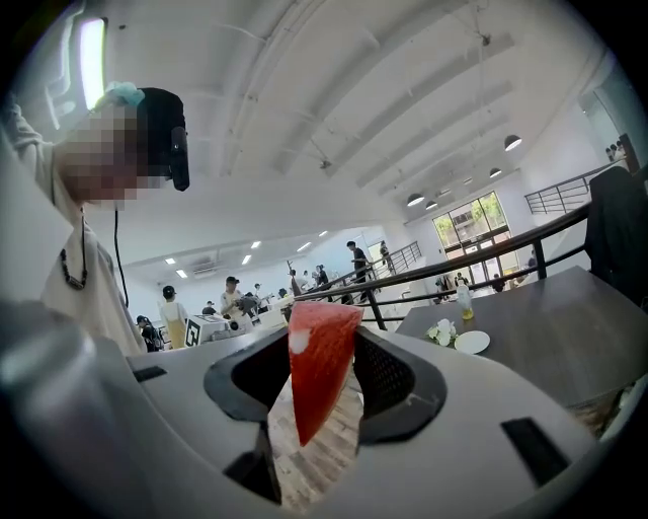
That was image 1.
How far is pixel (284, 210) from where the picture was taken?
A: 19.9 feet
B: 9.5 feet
B: 9.5 feet
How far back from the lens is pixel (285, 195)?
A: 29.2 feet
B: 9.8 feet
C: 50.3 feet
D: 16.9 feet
B: 9.8 feet
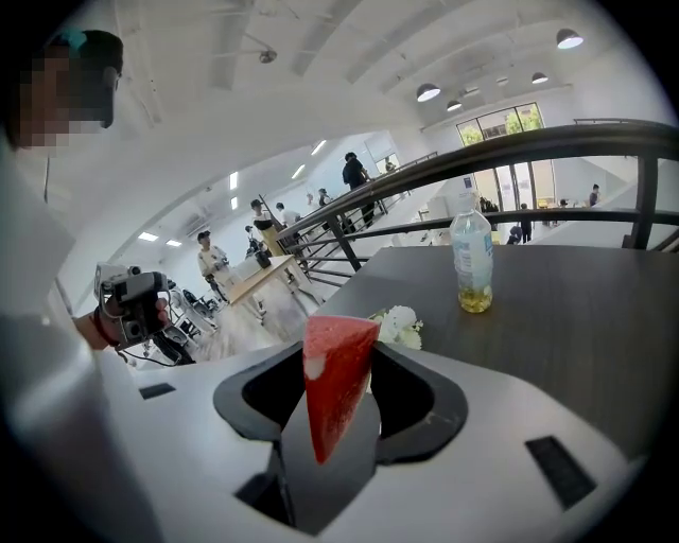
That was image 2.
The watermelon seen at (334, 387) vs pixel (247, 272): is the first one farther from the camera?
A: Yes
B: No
B: No
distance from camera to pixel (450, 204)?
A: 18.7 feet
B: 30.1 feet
A: 18.7 feet
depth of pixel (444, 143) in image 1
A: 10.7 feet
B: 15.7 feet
A: 10.7 feet
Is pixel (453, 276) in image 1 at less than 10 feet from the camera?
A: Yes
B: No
B: No
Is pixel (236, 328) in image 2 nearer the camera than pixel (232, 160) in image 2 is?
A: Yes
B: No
B: No
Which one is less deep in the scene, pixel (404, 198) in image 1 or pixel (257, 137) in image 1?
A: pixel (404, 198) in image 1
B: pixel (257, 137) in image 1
B: pixel (257, 137) in image 1
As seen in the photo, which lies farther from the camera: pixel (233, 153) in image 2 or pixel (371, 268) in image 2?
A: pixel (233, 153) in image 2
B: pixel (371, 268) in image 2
A: pixel (233, 153) in image 2
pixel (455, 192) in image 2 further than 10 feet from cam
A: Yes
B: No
A: Yes
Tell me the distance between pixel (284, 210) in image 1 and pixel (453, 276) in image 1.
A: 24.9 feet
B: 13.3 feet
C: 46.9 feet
A: 24.9 feet
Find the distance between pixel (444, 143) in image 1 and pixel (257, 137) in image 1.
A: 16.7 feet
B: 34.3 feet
A: 16.7 feet
